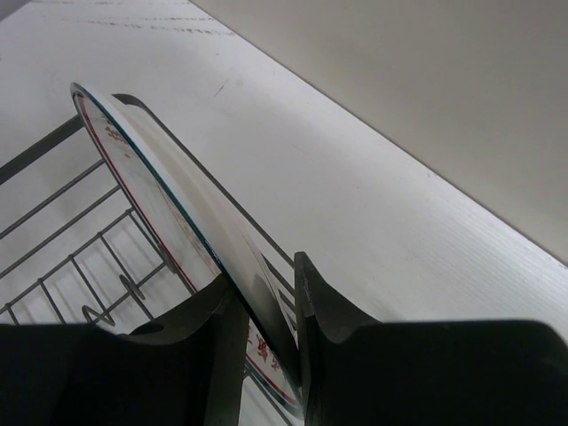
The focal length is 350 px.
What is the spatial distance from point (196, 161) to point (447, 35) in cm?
23.2

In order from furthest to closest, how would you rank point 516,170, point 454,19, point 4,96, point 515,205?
point 4,96, point 515,205, point 516,170, point 454,19

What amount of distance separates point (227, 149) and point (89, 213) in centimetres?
14.5

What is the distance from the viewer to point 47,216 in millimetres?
334

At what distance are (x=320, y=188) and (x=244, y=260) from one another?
8.65 inches

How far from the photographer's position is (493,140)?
252 mm

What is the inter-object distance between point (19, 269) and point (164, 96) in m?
0.217

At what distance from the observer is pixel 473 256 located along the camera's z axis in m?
0.288

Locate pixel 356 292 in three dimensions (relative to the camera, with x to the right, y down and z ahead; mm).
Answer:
(58, 63, 286)

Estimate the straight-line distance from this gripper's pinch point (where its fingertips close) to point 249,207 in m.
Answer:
0.175

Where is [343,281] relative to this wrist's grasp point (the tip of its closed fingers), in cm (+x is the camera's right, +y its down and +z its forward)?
(5.3, 3.5, 14.1)

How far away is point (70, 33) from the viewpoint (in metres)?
0.420

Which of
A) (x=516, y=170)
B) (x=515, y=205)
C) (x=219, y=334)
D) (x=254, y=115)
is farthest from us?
(x=254, y=115)

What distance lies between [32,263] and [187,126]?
0.632 ft

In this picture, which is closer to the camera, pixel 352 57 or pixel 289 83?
pixel 352 57

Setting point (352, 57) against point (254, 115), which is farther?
point (254, 115)

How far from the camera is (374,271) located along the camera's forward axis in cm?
29.1

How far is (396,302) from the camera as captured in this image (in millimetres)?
281

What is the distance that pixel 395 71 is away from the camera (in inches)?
10.66

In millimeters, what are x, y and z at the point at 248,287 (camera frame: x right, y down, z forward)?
(-11, 22, 106)

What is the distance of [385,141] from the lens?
1.090 ft

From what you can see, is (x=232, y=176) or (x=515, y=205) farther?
(x=232, y=176)

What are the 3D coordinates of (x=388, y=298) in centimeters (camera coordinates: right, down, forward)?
(8.3, 6.7, 28.3)

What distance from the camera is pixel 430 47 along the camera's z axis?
0.234m

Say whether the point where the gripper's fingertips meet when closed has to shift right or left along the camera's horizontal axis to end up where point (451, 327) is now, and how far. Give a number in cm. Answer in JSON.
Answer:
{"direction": "right", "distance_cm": 2.1}

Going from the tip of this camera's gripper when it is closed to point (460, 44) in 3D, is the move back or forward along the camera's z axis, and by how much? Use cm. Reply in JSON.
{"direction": "forward", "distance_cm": 6.8}

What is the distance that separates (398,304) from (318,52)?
9.16 inches
